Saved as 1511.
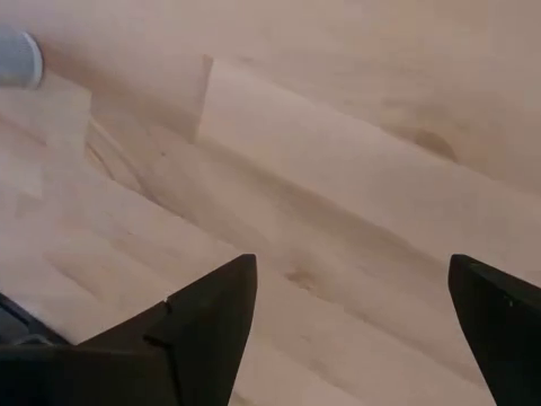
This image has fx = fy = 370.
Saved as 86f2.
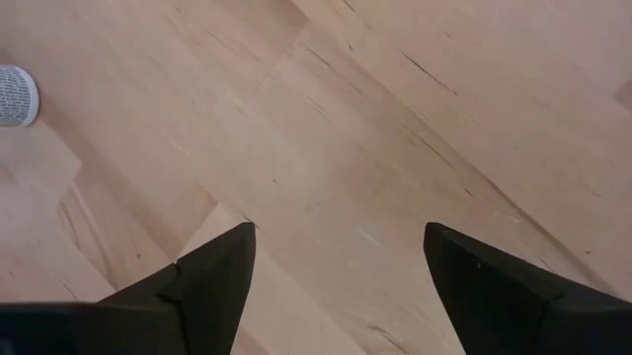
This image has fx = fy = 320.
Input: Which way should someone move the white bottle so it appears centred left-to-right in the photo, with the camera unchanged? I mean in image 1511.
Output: Right
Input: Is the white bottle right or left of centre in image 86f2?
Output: Left
